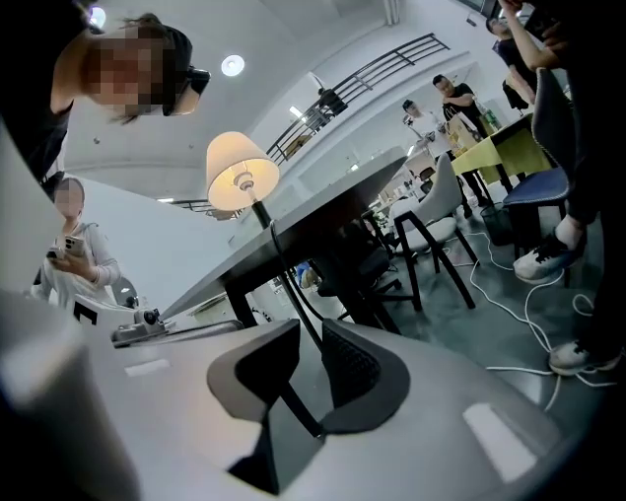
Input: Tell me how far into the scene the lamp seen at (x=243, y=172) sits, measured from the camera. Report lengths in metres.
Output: 0.36 m
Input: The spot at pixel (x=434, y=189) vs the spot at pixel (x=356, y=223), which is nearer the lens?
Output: the spot at pixel (x=434, y=189)
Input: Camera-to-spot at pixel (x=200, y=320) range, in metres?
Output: 1.19 m
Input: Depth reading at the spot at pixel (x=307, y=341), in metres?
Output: 1.28 m
